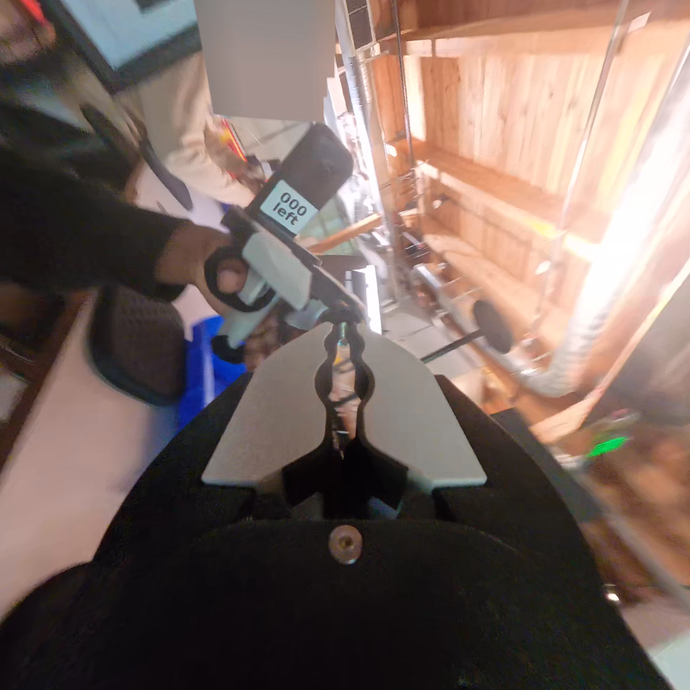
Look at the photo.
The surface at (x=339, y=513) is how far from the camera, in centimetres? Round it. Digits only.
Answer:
17
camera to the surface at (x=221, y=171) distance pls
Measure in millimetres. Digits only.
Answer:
862
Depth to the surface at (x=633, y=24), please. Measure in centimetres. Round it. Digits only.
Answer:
150
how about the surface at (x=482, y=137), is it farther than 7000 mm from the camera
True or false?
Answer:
False.
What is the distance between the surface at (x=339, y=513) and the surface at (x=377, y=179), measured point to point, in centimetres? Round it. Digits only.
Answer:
542
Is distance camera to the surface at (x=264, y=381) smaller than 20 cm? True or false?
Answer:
True.
